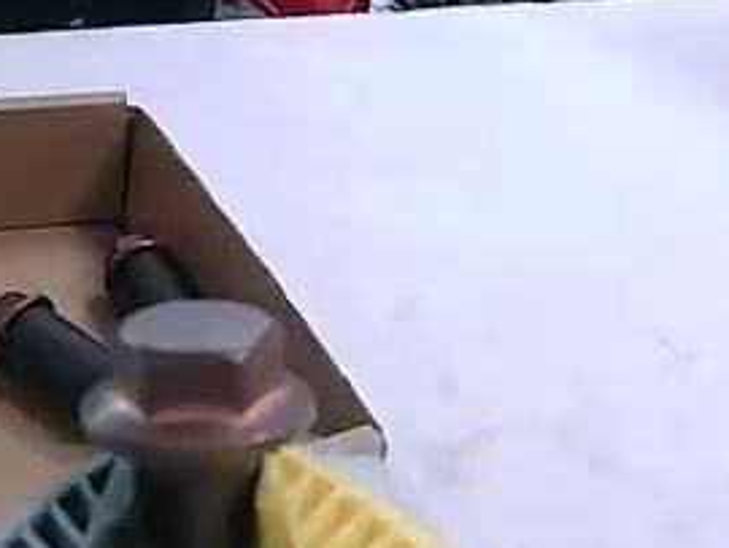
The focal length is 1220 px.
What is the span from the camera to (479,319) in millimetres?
352

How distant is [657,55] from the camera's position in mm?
522

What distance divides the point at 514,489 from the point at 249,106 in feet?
0.616

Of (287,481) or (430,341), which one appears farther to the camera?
(430,341)

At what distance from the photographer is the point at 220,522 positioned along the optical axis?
11.2 centimetres

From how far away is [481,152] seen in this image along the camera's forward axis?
43.1 cm

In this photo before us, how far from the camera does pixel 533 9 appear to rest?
54.0 cm

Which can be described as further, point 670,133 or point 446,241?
point 670,133

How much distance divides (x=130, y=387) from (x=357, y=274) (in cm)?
24.9

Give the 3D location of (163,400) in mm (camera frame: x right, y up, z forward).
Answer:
(-18, -12, 109)

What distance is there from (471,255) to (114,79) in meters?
0.148

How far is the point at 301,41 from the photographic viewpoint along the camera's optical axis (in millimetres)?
479

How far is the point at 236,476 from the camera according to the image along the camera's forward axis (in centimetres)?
11.1

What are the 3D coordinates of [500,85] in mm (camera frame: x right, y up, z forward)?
(52, 73, 477)

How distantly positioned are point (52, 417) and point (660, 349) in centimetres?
17.3

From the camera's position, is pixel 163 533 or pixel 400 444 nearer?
pixel 163 533

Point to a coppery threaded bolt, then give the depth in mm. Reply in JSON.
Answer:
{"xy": [201, 384], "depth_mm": 108}

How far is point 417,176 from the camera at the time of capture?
16.16 inches
